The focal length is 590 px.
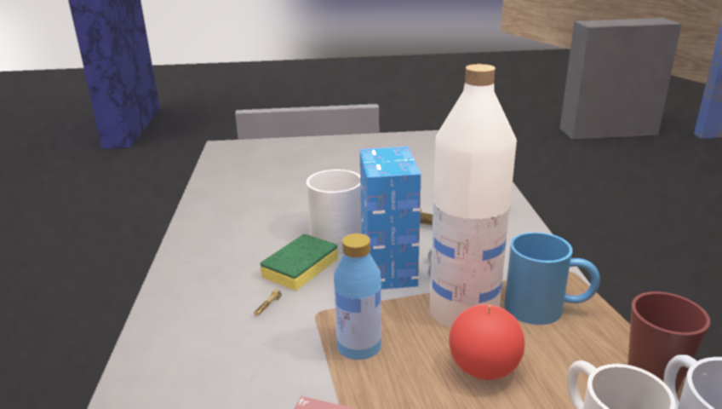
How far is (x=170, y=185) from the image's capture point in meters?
2.700

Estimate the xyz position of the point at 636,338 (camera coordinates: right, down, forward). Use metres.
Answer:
(0.279, 0.136, 0.597)

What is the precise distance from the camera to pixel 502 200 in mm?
653

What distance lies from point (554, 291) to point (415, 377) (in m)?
0.201

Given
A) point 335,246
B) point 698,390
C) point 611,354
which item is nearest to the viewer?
point 698,390

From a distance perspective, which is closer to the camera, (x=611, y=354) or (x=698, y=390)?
(x=698, y=390)

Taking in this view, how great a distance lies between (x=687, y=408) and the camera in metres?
0.498

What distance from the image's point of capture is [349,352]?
0.676 meters

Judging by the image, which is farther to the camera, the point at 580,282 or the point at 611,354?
the point at 580,282

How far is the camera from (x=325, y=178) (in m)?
0.920

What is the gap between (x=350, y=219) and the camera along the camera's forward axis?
87.2 centimetres

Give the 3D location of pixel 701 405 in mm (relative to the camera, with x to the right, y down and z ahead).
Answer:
(277, 163, 480)

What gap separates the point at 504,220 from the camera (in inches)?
26.37

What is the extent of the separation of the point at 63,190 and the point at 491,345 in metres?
2.556

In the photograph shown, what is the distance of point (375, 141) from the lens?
132.8 centimetres

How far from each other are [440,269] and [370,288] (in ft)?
0.348

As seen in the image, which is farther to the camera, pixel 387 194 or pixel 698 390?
pixel 387 194

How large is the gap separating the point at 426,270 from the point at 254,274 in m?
0.245

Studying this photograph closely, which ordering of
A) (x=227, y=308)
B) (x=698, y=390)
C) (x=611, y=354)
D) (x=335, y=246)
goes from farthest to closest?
(x=335, y=246) > (x=227, y=308) > (x=611, y=354) > (x=698, y=390)

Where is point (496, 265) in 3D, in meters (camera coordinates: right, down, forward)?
(0.159, 0.071, 0.690)

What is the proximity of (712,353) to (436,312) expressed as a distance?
49.67 inches

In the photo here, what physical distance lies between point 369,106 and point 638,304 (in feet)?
6.412

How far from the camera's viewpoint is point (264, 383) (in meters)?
0.648
